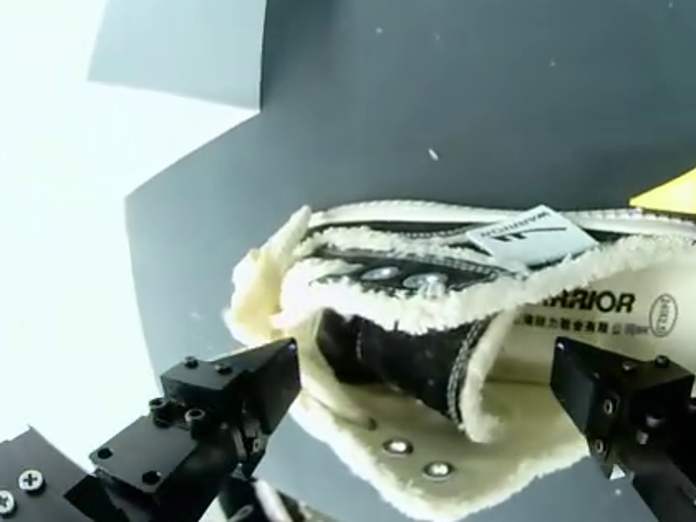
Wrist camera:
distant one of the point at <421, 204>, the point at <241, 30>: The point at <241, 30>.
the point at <222, 73> depth: 216 mm.
range to the point at <236, 161>: 271 mm.
range the point at <421, 204> to the point at <222, 73>: 173 mm.
camera range to the point at <257, 110>: 245 mm.
the point at <542, 380> camera range: 127 mm.
camera range to the point at <476, 453>: 99 mm.
